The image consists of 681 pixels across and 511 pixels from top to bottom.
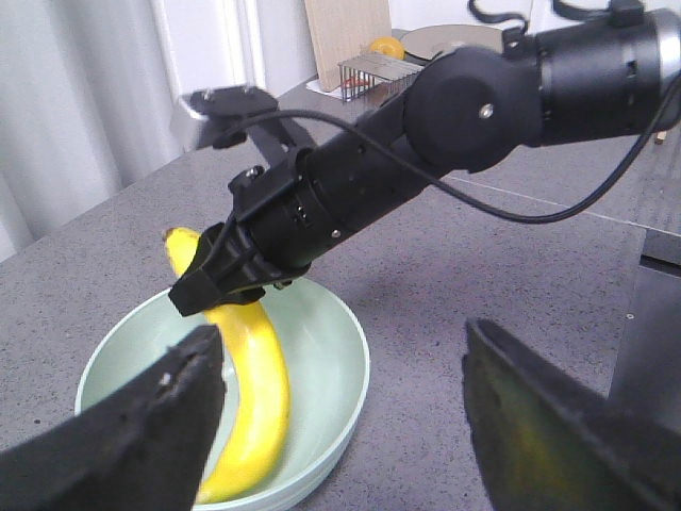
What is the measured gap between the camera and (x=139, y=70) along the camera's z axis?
27.97 inches

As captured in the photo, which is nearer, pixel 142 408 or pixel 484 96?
pixel 142 408

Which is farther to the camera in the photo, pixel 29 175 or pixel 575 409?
pixel 29 175

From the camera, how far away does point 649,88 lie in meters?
0.231

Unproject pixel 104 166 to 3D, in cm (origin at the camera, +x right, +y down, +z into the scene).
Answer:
(-32.0, -9.2, 71.6)

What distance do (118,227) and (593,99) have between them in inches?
21.94

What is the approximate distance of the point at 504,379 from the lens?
3.64 inches

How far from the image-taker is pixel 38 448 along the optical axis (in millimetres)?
65

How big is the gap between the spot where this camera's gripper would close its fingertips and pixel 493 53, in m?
0.187

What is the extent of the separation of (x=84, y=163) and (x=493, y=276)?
531mm

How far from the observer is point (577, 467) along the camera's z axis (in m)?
0.068

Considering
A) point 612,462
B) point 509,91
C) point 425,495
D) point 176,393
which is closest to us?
point 612,462

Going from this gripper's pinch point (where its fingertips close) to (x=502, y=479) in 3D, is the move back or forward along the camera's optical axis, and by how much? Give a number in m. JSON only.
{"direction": "back", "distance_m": 0.021}

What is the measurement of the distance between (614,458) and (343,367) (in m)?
0.357

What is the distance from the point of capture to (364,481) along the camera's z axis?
0.389 m

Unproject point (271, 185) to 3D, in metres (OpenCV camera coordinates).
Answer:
(-0.041, -0.028, 0.307)

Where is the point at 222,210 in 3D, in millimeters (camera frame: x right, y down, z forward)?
(-150, -31, 666)

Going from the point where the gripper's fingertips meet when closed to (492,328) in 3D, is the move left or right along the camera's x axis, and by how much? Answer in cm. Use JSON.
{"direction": "right", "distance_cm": 3.2}

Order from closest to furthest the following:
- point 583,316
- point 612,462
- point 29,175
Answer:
point 612,462
point 583,316
point 29,175

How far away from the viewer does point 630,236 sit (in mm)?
612

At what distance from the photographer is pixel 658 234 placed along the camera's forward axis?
0.618 meters

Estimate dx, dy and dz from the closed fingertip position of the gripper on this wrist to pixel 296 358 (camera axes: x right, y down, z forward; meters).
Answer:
(-0.038, 0.072, 0.329)

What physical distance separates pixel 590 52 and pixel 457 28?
3.198ft

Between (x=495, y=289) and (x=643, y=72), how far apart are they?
34.5 centimetres

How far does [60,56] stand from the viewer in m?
0.614

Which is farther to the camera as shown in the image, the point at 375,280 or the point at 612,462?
the point at 375,280

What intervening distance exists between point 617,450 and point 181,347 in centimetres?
7.2
